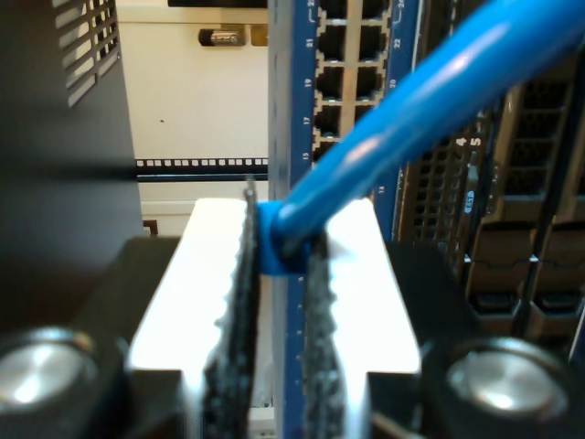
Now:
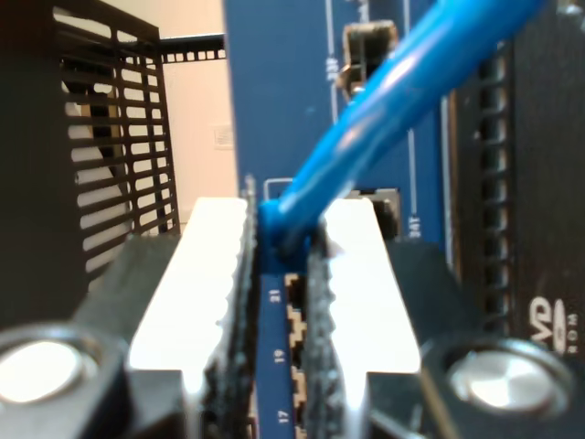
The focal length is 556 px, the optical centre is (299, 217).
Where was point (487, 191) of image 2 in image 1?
[447, 14]
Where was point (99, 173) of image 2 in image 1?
out of view
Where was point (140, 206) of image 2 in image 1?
[91, 6]
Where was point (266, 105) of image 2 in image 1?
out of view
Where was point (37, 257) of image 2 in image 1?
[30, 49]
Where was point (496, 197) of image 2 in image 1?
[452, 17]
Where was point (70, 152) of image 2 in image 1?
out of view
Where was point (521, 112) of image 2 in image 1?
out of view
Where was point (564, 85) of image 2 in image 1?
out of view
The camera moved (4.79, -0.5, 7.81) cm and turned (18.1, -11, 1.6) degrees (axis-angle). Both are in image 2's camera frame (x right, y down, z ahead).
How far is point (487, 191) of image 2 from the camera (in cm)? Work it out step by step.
Same point in image 1: (447, 14)
Lens distortion: small
Corrected for the turn = (447, 14) rotated by (-18.1, 11, -1.6) degrees = (552, 186)
Shift in x = 552 - 487 = 65 px
Pixels from centre = 552 - 299 = 253 px
Depth = (focal length · move right - pixels from centre · move ahead) / shift = (556 · 4.79 - 253 · 7.81) / 65 = (2663.24 - 1975.93) / 65 = 687.31 / 65 = 10.6 cm
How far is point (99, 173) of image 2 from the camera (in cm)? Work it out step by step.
Same point in image 1: out of view, so can't triangulate
Estimated depth ≈ 38.3 cm
